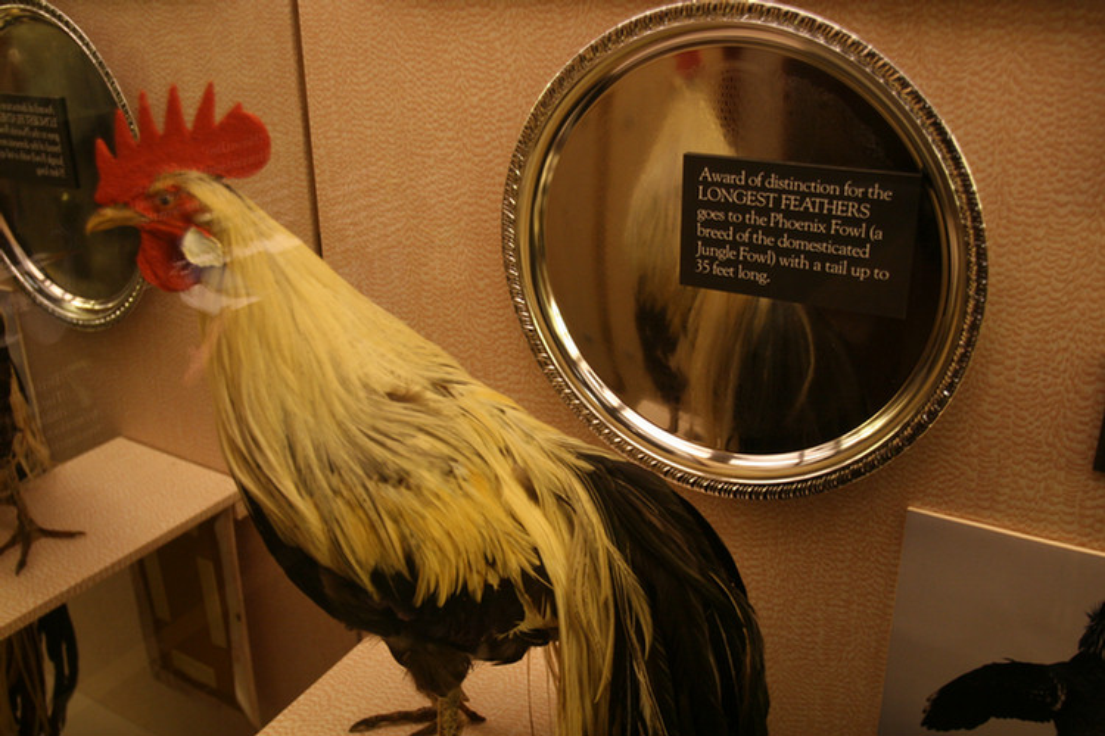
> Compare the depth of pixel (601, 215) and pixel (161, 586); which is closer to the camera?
pixel (601, 215)
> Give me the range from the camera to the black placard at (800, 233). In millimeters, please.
890
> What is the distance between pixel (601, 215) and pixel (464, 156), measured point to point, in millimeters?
116
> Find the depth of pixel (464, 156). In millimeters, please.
991
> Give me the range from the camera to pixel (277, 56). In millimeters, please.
1019
